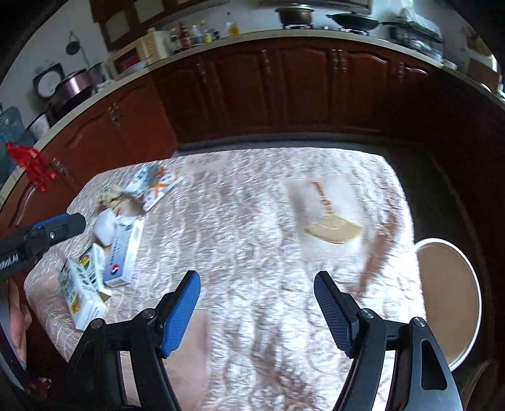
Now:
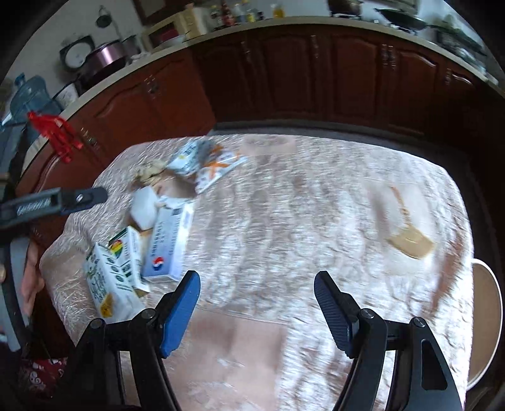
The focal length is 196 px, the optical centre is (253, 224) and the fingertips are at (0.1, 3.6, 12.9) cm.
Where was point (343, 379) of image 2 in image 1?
[268, 361]
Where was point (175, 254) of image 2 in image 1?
[126, 260]
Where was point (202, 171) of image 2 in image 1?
[148, 192]
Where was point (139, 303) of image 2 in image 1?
[100, 301]
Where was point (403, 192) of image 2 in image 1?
[326, 184]
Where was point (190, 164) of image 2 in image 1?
[142, 187]
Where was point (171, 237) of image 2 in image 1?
[123, 247]
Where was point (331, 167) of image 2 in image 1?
[256, 174]
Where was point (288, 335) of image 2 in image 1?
[211, 320]
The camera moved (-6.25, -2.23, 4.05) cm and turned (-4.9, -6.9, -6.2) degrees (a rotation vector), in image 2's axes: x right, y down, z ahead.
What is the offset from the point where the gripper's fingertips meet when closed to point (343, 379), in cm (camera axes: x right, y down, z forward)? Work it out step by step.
Match in image 1: (268, 361)
Lens distortion: too large to triangulate
Depth by eye ≈ 11.9 cm
Right of the camera ≈ 8.0 cm
Down from the camera ≈ 13.8 cm
Offset = (right, down, depth) − fingertips = (8.0, 13.8, 11.9) − (0.1, 3.6, 12.9) = (7.9, 10.2, -1.0) cm
Would closing now pinch that exact spot? no
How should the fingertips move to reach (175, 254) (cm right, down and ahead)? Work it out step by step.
Match in image 1: (126, 260)
Lens distortion: too large to triangulate
Depth by eye ≈ 21.5 cm
Right of the camera ≈ -9.2 cm
Down from the camera ≈ 3.4 cm
Offset = (right, down, depth) − fingertips = (-9.2, 3.4, 21.5) − (0.1, 3.6, 12.9) = (-9.3, -0.2, 8.6) cm
Would closing now pinch that exact spot? no
